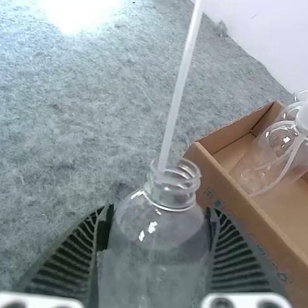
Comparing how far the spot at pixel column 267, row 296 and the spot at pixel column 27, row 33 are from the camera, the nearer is the spot at pixel column 267, row 296.
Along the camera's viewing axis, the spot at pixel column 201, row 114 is 39.9cm out.
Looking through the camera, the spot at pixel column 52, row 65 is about 35.7cm away.
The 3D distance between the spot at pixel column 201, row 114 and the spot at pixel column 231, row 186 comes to 18.0cm.
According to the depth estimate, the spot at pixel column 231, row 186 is 24.0cm from the camera.
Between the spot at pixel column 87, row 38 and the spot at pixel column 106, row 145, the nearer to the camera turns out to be the spot at pixel column 106, row 145.
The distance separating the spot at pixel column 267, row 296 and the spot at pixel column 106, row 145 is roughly 24.6cm.
